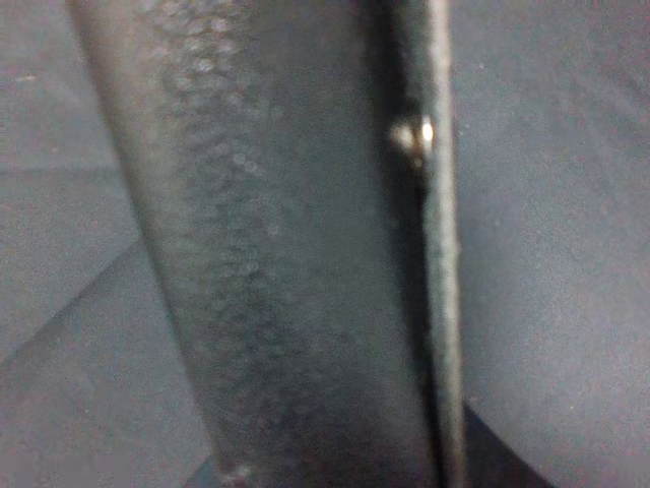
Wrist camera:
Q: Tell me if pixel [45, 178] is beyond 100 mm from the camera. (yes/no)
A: Yes
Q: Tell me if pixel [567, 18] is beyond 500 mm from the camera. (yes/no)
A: No
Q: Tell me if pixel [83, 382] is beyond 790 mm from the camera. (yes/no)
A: No
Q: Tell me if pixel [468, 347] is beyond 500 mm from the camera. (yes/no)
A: No
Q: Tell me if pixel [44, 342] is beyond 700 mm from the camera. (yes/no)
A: No
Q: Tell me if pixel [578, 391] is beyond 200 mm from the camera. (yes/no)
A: Yes
